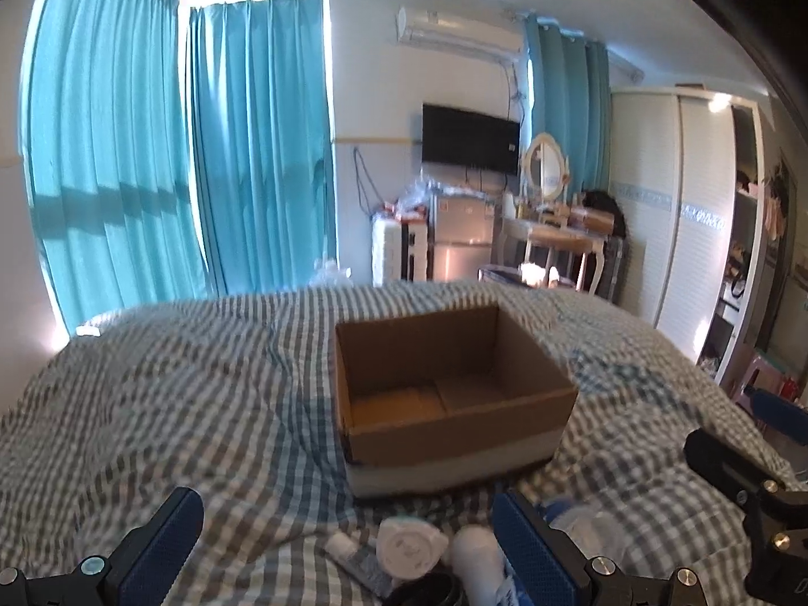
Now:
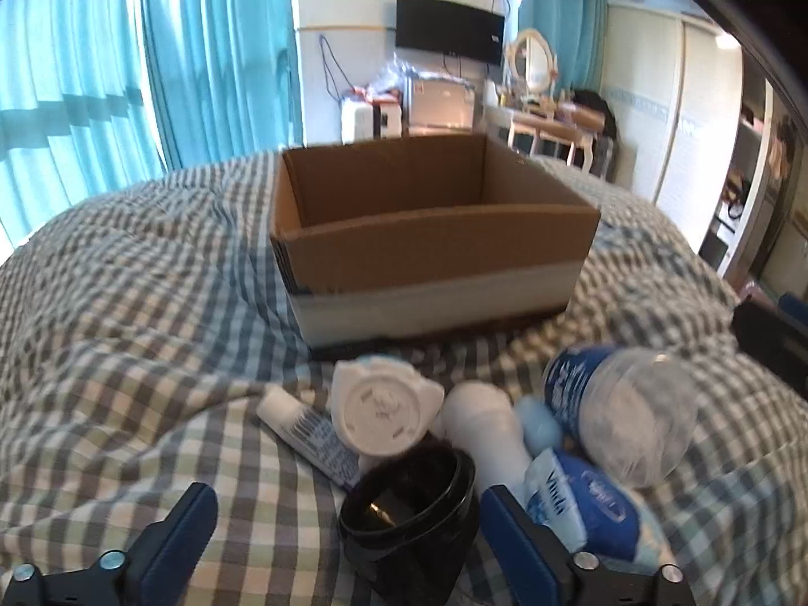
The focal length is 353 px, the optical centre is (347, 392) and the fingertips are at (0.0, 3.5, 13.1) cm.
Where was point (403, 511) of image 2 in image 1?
out of view
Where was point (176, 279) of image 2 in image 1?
[247, 424]
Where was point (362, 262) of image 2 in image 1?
[400, 448]
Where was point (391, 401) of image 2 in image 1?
[414, 546]
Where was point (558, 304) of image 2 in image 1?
[545, 458]
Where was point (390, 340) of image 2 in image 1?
[415, 494]
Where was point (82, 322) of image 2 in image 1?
[180, 459]
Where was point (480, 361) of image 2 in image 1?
[481, 506]
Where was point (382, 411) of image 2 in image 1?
[408, 552]
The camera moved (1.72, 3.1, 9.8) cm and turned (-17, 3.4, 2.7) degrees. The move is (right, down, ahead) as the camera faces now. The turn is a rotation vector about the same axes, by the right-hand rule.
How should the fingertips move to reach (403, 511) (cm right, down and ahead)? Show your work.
In image 1: out of view, so can't triangulate
Depth by eye ≈ 14.2 cm
Right of the camera ≈ 2.4 cm
Down from the camera ≈ 5.0 cm
Offset = (right, down, depth) - fingertips = (2.4, 5.0, 14.2) - (0.0, 3.5, 13.1) = (2.4, 1.5, 1.1) cm
If I closed now, would that point be between the fingertips? maybe
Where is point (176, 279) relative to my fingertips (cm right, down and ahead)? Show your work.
In image 1: (247, 424)
Lens distortion: too large to triangulate
Depth by eye ≈ 28.9 cm
Right of the camera ≈ -15.9 cm
Down from the camera ≈ -10.6 cm
Offset = (right, down, depth) - fingertips = (-15.9, -10.6, 28.9) - (0.0, 3.5, 13.1) = (-15.9, -14.1, 15.8) cm
If I closed now, would that point be between the fingertips? no
